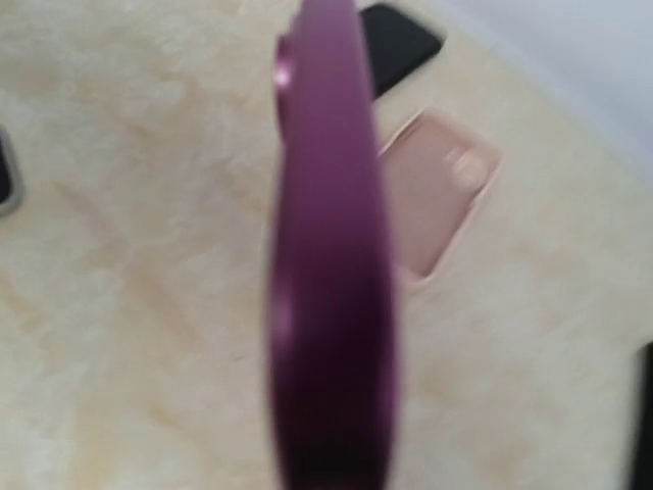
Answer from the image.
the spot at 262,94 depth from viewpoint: 36.7 cm.
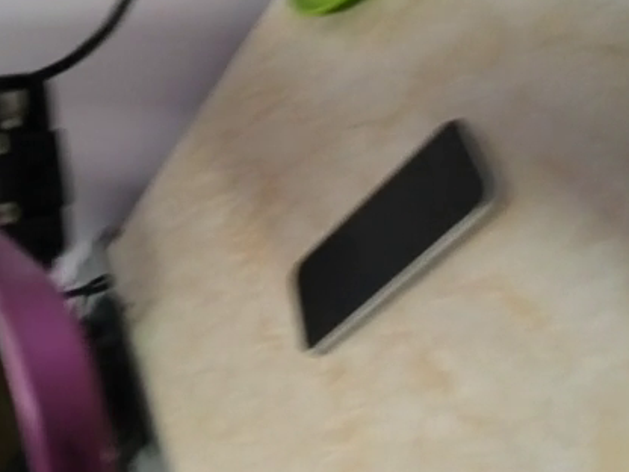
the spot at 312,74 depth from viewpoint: 58.1 cm.
